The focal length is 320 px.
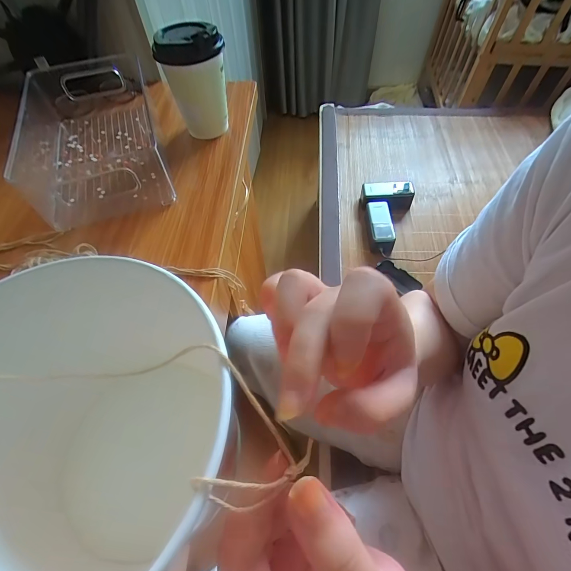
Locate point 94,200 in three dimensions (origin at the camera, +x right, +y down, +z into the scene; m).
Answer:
(-0.240, -0.108, 0.402)

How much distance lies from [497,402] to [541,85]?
4.001ft

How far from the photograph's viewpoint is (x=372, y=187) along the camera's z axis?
829 mm

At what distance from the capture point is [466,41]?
1.04 metres

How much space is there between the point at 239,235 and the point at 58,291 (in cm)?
41.8

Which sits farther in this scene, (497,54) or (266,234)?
(266,234)

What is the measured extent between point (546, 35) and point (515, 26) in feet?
0.32

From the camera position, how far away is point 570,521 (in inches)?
8.20

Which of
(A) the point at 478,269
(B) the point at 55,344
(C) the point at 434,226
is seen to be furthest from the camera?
(C) the point at 434,226

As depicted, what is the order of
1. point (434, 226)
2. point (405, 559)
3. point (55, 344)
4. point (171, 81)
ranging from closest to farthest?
point (55, 344)
point (405, 559)
point (171, 81)
point (434, 226)

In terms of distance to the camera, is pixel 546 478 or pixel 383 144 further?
pixel 383 144

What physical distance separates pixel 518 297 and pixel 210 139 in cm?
43.2

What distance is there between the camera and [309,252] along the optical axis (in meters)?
1.32

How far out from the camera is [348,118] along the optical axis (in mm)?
1033

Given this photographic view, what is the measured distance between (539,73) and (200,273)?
4.165ft

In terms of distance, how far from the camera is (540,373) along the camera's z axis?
0.768ft

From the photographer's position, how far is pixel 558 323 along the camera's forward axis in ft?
0.72

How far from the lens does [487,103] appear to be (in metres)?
1.07

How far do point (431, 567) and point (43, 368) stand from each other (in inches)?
16.47

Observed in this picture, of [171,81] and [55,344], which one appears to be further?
[171,81]

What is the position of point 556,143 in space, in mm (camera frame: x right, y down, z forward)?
(192, -101, 226)

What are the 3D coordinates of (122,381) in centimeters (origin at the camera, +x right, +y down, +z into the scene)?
(-10.5, 6.2, 20.6)

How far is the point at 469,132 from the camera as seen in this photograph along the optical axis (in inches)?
38.30
